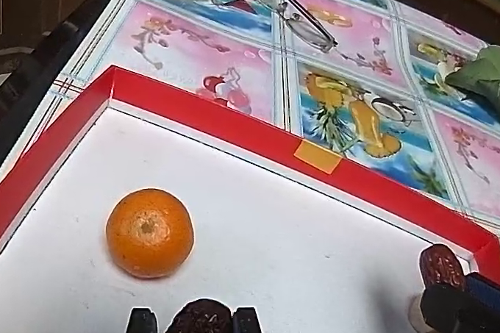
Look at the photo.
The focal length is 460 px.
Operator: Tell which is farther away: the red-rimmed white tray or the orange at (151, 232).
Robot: red-rimmed white tray
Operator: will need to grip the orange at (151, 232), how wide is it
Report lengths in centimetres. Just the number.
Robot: 3.3
